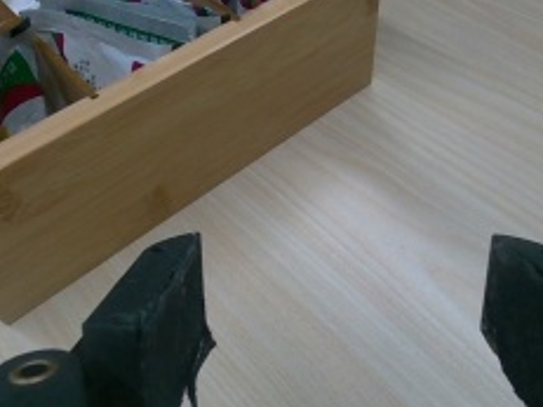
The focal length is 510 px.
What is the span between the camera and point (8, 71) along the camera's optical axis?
0.21 m

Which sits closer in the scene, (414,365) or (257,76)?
(414,365)

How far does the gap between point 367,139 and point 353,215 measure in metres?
0.05

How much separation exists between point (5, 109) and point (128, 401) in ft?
0.59

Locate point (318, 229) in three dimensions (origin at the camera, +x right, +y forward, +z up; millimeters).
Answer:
(23, 245, -13)

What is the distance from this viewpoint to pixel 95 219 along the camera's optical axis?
0.22 m

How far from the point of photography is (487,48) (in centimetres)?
32.0

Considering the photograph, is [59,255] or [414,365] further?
[59,255]

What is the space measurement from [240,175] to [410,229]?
0.09 metres

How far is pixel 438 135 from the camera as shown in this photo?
0.28 m

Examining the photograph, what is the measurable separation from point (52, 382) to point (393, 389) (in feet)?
0.52

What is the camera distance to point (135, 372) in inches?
2.72

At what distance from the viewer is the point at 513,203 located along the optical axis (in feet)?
0.80

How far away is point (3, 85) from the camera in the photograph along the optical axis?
213 mm

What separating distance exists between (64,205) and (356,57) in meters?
0.17

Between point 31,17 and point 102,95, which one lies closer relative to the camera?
point 102,95

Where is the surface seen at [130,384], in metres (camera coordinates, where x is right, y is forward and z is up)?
(-0.019, 0.069, -0.025)

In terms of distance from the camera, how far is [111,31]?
0.22 meters

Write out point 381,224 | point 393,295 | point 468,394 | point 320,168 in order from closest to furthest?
point 468,394 → point 393,295 → point 381,224 → point 320,168

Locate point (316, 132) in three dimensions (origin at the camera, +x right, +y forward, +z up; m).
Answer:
(0.025, 0.285, 0.039)

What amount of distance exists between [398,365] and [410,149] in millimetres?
121

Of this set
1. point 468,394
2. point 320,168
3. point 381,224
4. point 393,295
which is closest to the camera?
point 468,394

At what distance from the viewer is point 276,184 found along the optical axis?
10.39 inches
